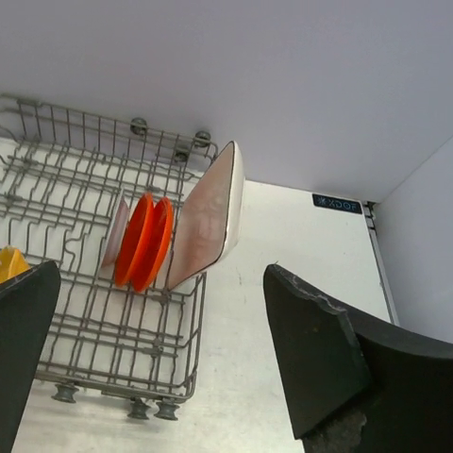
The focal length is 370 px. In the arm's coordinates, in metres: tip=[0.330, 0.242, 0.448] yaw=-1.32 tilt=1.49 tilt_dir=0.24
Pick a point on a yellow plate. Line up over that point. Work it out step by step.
Yellow plate: at (8, 263)
Spot straight below the gripper: (130, 415)
Error right in the picture ≈ -0.119 m
Error up in the picture ≈ 0.085 m
Picture right, in the arm's axes = (cos(yaw), sin(yaw)) = (cos(-1.32), sin(-1.32)) = (0.248, -0.969)
Picture up, in the arm's axes = (-sin(yaw), cos(yaw)) = (0.969, 0.248)
Move = error right · picture right + error up · picture up = -0.119 · (0.248, -0.969) + 0.085 · (0.969, 0.248) = (0.053, 0.136) m
New position = tip + move = (0.330, 0.242) + (0.053, 0.136) = (0.383, 0.378) m
Distance to move = √(0.053² + 0.136²) = 0.146 m
Lined up to begin with (within 0.02 m)? 0.146 ≥ 0.02, so no
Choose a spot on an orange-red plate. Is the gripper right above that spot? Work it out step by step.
Orange-red plate: at (147, 271)
Spot straight below the gripper: (130, 415)
Error right in the picture ≈ 0.009 m
Error up in the picture ≈ 0.168 m
Picture right, in the arm's axes = (cos(yaw), sin(yaw)) = (cos(-1.32), sin(-1.32)) = (0.248, -0.969)
Picture up, in the arm's axes = (-sin(yaw), cos(yaw)) = (0.969, 0.248)
Move = error right · picture right + error up · picture up = 0.009 · (0.248, -0.969) + 0.168 · (0.969, 0.248) = (0.165, 0.033) m
New position = tip + move = (0.330, 0.242) + (0.165, 0.033) = (0.495, 0.275) m
Distance to move = √(0.165² + 0.033²) = 0.168 m
Lined up (within 0.02 m)? 0.168 ≥ 0.02, so no
